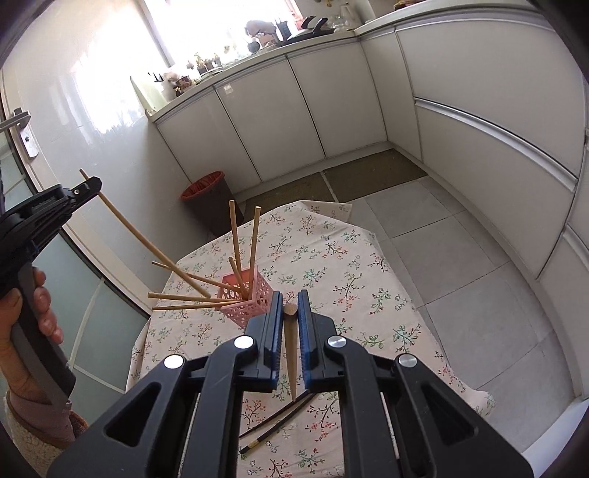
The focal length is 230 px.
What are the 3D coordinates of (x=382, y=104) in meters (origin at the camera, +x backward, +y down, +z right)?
(-1.011, -0.770, 0.507)

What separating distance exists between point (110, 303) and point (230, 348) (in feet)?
1.99

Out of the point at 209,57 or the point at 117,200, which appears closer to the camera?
the point at 117,200

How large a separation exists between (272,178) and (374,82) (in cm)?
83.7

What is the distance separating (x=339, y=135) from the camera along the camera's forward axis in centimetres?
116.2

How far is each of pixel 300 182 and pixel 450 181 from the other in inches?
33.37

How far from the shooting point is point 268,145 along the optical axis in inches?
46.36

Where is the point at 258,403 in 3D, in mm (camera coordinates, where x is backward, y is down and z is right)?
(-297, 259, -52)

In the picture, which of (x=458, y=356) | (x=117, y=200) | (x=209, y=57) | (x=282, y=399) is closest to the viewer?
(x=282, y=399)

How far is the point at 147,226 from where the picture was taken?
813 mm

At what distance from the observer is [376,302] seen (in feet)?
1.17

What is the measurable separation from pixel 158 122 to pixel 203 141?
30.6 cm

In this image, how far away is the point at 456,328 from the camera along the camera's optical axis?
46.1 centimetres

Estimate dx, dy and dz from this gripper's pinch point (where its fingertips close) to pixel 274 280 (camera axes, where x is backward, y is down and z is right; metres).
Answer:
(-0.355, 0.044, -0.037)

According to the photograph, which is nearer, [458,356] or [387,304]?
[387,304]

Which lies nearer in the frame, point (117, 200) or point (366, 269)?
point (366, 269)

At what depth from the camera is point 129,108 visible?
2.536ft

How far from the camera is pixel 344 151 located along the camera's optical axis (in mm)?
1236

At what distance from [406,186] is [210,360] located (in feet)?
3.62

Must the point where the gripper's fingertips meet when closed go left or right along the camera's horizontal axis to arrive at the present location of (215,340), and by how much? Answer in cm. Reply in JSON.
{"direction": "left", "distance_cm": 15.7}

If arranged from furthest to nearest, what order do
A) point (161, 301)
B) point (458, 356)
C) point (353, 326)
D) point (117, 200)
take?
point (117, 200)
point (161, 301)
point (458, 356)
point (353, 326)

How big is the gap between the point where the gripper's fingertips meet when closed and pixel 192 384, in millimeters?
79

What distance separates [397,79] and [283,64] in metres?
0.56

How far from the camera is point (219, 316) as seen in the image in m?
0.47

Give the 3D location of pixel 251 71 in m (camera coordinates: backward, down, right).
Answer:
(-0.888, -0.862, -0.194)

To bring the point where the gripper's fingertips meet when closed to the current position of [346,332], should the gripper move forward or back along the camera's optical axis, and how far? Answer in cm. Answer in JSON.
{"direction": "forward", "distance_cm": 21.1}

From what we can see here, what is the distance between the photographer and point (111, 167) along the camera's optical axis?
0.65m
